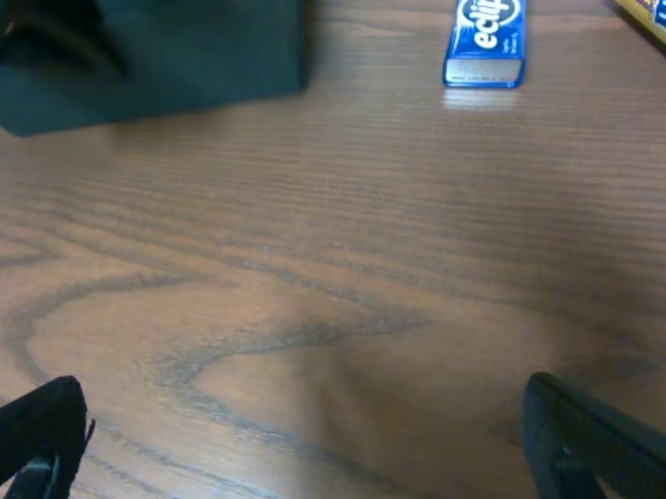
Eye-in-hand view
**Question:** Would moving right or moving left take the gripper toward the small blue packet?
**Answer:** right

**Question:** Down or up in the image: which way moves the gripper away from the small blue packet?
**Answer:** down

